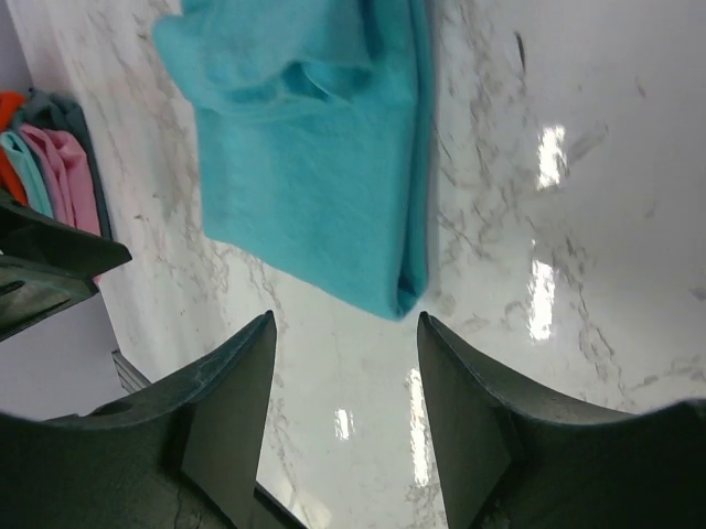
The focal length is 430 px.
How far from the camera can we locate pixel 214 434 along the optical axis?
0.270 ft

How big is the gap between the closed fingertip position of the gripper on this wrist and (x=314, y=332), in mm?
144

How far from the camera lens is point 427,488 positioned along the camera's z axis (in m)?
0.256

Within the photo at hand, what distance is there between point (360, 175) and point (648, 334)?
124 millimetres

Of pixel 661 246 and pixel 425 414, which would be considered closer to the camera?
pixel 661 246

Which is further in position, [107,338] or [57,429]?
[107,338]

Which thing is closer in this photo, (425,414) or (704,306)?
(704,306)

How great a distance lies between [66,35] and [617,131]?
1.745ft

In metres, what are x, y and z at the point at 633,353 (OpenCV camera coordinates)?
(0.099, 0.031, 0.149)

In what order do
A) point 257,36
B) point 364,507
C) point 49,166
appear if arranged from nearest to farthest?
point 257,36
point 364,507
point 49,166

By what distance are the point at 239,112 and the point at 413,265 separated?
114 millimetres

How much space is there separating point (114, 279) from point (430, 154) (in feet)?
1.913

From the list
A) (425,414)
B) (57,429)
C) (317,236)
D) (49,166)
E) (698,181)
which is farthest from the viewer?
(49,166)

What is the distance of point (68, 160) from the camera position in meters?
0.491

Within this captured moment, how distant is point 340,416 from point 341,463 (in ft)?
0.155

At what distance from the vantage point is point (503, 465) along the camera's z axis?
67 mm

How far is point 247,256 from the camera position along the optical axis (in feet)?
1.050

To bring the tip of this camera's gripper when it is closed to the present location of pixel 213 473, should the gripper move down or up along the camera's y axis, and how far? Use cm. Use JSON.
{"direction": "down", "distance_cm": 1.9}

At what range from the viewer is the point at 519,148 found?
15.5 cm

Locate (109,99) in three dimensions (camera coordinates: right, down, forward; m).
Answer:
(-0.237, -0.163, 0.419)

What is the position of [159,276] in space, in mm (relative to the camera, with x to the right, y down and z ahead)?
(-213, 12, 477)

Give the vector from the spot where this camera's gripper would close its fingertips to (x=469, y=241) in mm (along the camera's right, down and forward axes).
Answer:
(52, -31, 33)

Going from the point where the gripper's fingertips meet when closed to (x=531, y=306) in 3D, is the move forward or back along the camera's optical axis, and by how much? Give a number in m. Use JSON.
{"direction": "forward", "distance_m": 0.022}

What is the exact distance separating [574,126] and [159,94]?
0.315 m

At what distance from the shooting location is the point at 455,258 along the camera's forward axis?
7.48 inches

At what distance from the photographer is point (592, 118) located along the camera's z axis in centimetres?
13.6

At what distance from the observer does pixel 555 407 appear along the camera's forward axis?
7.1cm
